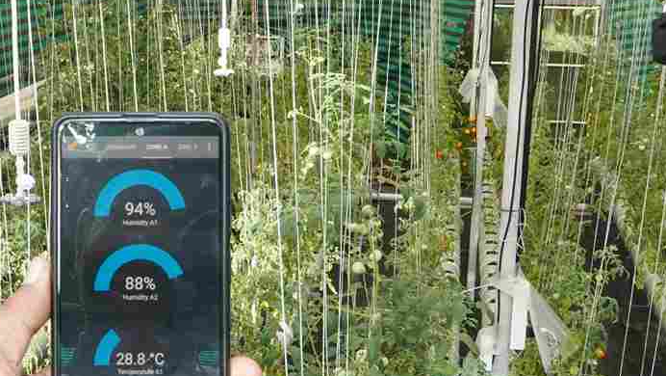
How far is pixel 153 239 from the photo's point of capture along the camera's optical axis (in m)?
1.41

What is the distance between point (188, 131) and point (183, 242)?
0.45 feet

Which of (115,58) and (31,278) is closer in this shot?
(31,278)

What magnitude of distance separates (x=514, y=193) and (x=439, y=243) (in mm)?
2406

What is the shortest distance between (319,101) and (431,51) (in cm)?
129

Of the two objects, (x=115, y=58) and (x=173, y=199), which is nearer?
(x=173, y=199)

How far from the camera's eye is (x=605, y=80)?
26.1ft

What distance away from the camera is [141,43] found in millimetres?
7752

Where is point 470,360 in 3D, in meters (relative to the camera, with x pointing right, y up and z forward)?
(0.36, -0.45, 3.14)

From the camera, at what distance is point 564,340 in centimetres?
310

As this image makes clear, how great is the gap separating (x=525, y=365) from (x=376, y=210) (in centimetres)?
117

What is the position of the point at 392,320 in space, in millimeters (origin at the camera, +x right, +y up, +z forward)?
(178, -406, 3629)

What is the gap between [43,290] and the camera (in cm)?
137

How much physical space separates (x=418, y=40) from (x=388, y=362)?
156 inches

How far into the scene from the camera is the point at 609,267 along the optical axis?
6.65 metres

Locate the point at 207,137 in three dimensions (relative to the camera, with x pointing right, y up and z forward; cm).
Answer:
(-15, 6, 143)

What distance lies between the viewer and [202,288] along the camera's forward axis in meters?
1.41

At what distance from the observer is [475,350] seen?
445 centimetres

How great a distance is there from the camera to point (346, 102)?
690cm

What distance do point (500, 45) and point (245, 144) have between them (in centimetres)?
470
